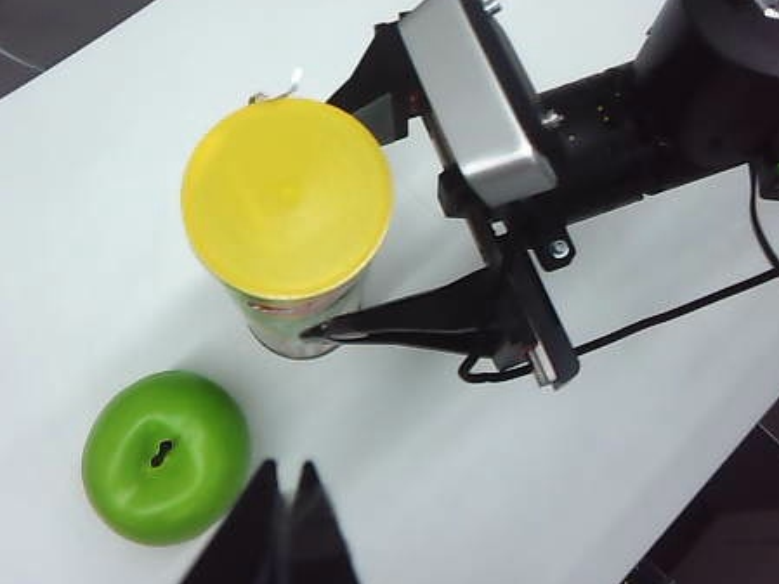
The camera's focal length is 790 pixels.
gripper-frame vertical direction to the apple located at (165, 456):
down
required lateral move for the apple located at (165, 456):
left
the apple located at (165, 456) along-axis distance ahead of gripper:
20 cm
